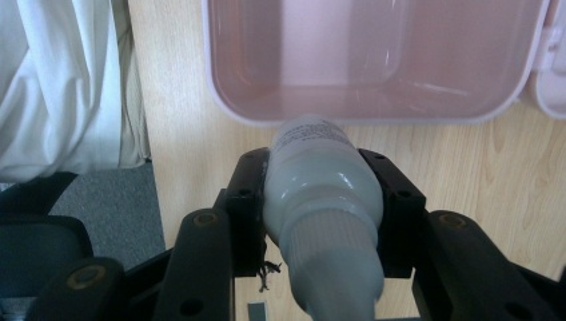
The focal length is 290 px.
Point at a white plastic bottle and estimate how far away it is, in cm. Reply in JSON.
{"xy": [323, 207], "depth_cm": 6.7}
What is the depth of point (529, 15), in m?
0.135
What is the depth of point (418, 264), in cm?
7.5
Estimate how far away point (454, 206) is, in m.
0.319
